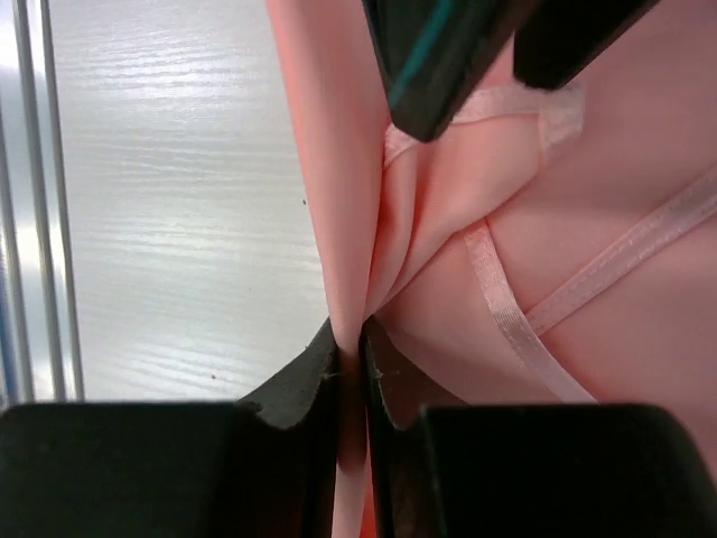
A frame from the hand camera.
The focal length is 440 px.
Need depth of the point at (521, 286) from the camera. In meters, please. 0.127m
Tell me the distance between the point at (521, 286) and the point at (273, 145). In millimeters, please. 97mm
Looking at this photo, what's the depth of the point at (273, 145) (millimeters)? 158mm
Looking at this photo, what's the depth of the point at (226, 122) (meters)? 0.165m
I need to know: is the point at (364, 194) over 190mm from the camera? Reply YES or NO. NO
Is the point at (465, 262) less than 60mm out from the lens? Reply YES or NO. NO
